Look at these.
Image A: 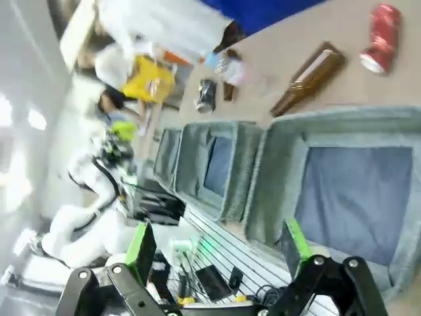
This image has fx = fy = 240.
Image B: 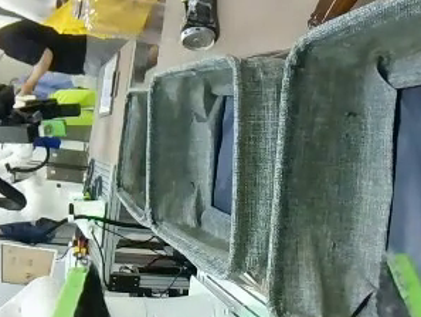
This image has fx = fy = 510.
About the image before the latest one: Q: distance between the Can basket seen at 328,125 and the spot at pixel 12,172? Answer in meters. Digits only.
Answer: 3.92
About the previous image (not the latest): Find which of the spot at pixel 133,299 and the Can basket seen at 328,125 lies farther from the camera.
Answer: Can basket seen at 328,125
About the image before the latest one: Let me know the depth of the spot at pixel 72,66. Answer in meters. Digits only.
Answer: 4.65
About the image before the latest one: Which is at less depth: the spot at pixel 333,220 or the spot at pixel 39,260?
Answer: spot at pixel 333,220
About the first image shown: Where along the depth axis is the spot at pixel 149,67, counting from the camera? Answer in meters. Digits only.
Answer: 2.41
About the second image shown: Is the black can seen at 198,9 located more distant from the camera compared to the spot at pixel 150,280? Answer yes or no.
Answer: No
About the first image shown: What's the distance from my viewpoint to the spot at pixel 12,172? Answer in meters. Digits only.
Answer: 2.66
